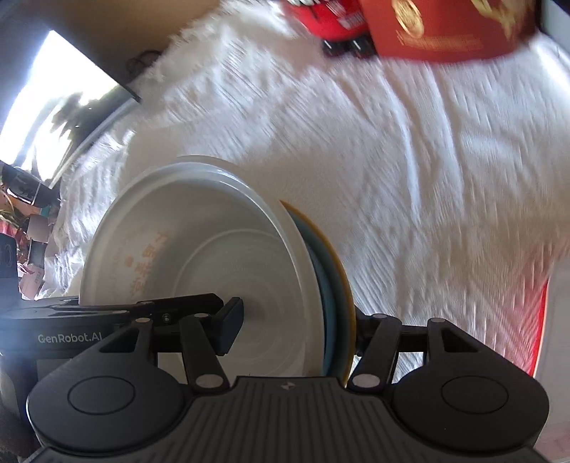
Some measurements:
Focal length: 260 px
Q: How far would I have to move to get from the tablecloth at pixel column 409, row 160 to pixel column 432, row 62 in a straight line? Tell me briefly. (Use can't see it if it's out of view.)
A: Straight line: 14.6 centimetres.
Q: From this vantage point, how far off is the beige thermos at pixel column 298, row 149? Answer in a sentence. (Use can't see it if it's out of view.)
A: can't see it
Q: What's the range from the camera to pixel column 168, row 73? Tell me briefly.
A: 37.1 centimetres from the camera.
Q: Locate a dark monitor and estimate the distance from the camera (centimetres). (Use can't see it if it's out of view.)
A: can't see it
Q: Estimate depth: pixel column 499, row 118. Tell me briefly.
A: About 18.3 centimetres from the camera.
